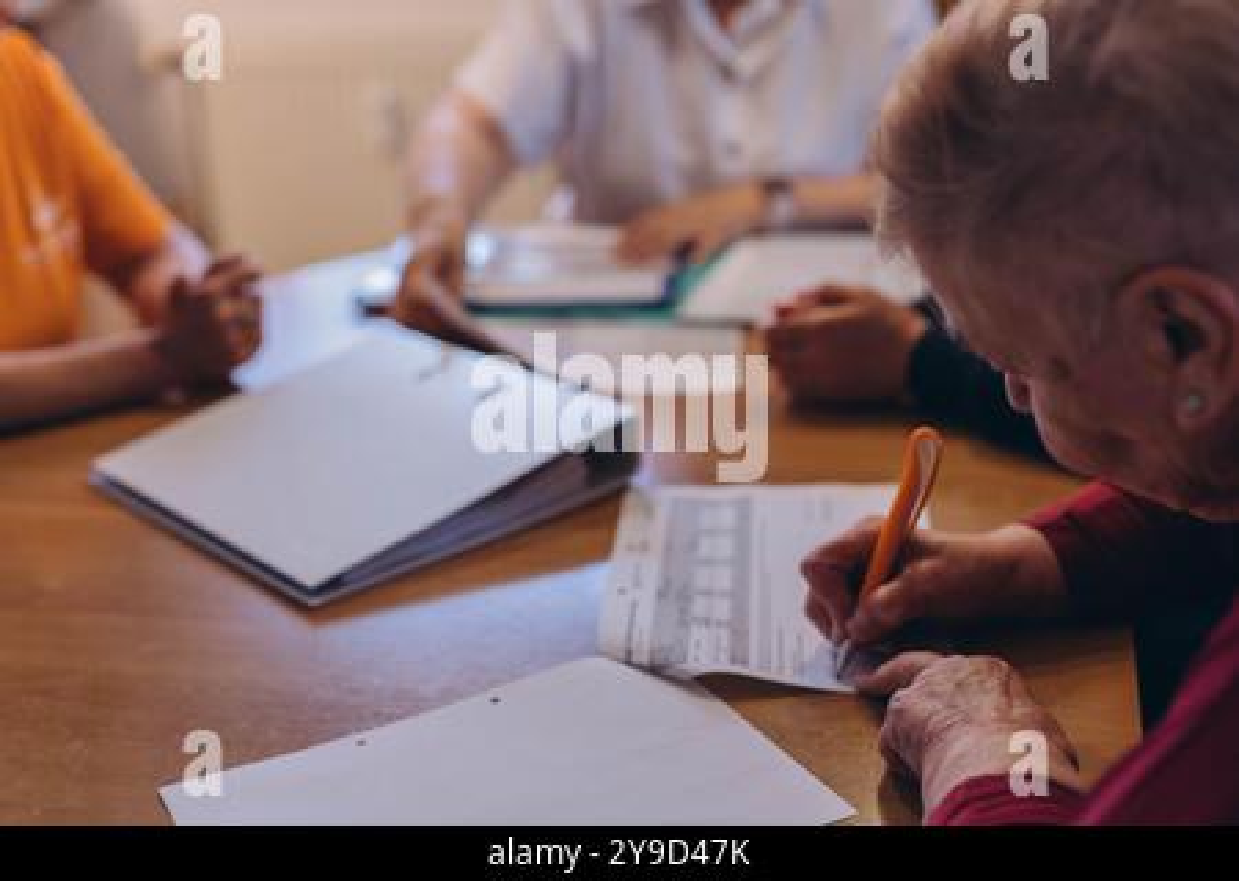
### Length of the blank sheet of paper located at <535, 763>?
I'd put the blank sheet of paper located at <535, 763> at 1.1 feet.

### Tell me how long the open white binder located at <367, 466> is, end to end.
around 1.1 feet

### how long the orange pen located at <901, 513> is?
I make the orange pen located at <901, 513> about 0.4 feet.

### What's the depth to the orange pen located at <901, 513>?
3.9 feet or so.

